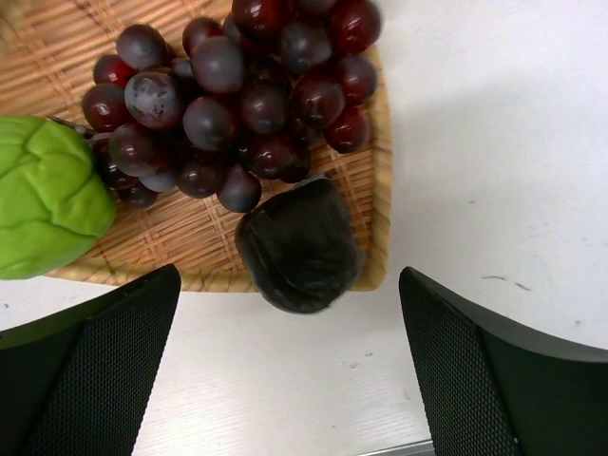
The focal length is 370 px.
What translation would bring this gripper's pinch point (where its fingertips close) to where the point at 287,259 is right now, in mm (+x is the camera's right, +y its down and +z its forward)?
(-1, -6, 6)

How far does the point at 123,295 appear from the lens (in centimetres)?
11.2

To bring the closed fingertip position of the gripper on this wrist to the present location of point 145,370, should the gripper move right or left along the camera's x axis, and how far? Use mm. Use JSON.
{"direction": "left", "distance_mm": 46}

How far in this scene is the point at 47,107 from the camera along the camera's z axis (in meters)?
0.182

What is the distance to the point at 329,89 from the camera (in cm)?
14.2

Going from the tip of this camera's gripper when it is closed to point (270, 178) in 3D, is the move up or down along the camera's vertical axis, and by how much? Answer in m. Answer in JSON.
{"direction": "up", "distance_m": 0.040}

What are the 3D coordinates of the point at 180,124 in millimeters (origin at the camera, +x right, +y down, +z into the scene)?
(-47, -42, 142)

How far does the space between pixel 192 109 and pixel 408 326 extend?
11.3 cm

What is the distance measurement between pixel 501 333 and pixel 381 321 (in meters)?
0.181

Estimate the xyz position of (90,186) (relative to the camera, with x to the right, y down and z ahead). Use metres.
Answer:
(-0.088, -0.019, 0.151)

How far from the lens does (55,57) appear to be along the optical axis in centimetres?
17.5

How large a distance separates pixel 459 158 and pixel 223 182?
0.136 meters

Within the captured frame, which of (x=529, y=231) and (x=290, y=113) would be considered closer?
(x=290, y=113)

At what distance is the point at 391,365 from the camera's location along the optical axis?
27.7cm

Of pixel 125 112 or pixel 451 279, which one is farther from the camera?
pixel 451 279

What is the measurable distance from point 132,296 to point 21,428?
0.046 metres

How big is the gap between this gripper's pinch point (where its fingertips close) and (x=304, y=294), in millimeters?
16

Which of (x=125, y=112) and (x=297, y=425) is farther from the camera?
(x=297, y=425)

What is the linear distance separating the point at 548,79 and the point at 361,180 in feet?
0.374

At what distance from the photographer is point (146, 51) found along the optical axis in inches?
5.96

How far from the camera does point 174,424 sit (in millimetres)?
304

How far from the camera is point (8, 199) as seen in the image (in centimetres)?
13.1

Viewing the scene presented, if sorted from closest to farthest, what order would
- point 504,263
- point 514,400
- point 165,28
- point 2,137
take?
point 514,400
point 2,137
point 165,28
point 504,263

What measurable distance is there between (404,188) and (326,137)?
7.7cm

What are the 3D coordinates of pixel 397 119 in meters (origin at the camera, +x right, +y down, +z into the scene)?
(0.051, -0.063, 0.205)

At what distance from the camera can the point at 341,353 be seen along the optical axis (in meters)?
0.272

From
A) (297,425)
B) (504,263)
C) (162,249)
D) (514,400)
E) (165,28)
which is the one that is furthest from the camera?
(297,425)
